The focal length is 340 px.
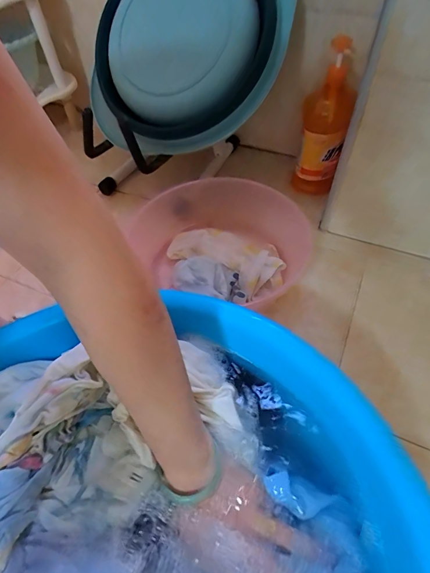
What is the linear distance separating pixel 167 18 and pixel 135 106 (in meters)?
0.154

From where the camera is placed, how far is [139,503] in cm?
31.0

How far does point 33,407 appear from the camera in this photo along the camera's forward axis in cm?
30.6

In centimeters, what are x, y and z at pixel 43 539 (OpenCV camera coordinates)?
(-14.7, 21.7, 29.1)

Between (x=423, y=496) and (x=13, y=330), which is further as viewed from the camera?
(x=13, y=330)

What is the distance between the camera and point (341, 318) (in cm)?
55.9

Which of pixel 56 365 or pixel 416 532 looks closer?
pixel 416 532

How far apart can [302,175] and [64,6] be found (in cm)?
66.5

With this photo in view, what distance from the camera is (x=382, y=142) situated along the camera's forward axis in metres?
0.548

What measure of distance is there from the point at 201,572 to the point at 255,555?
0.153ft

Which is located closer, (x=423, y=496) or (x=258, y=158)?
(x=423, y=496)

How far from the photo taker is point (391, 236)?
24.81 inches

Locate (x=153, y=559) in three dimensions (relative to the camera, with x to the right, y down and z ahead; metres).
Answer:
(-0.052, 0.232, 0.289)

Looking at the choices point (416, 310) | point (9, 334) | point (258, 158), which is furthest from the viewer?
point (258, 158)

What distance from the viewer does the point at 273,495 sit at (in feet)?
1.025

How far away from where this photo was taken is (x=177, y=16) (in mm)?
591

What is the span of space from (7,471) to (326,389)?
0.291 meters

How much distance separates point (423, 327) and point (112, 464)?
0.499m

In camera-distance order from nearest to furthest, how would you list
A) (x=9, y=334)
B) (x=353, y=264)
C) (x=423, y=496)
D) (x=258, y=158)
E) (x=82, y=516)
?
1. (x=423, y=496)
2. (x=82, y=516)
3. (x=9, y=334)
4. (x=353, y=264)
5. (x=258, y=158)

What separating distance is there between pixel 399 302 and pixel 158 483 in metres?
0.472

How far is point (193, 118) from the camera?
0.598 meters

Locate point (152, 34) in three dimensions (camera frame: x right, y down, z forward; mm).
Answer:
(-114, -460, 618)

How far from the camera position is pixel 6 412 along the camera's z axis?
0.342m
